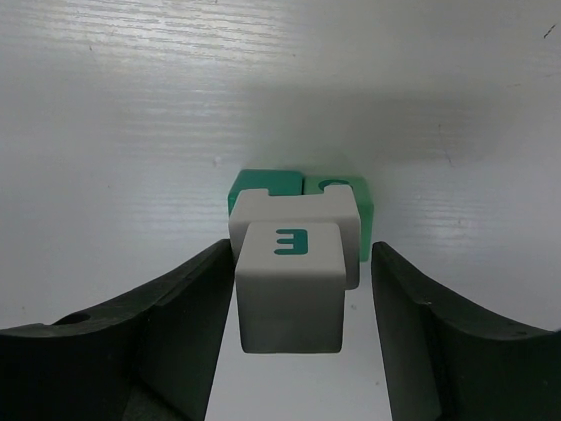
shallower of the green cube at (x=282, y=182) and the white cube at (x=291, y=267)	The white cube
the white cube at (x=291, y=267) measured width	3.0 centimeters
